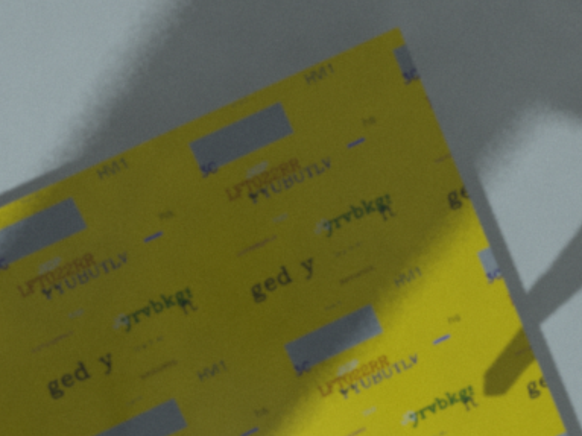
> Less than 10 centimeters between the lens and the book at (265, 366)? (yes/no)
no
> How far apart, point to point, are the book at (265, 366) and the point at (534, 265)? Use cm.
I'd say 10.2 centimeters.
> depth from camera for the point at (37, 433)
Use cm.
Somewhere near 14.4 centimeters.
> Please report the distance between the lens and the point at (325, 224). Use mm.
Somewhere near 156 millimeters.
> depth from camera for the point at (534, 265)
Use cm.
Estimated at 17.6 centimeters.
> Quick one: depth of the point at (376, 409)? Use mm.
Roughly 157 millimeters.
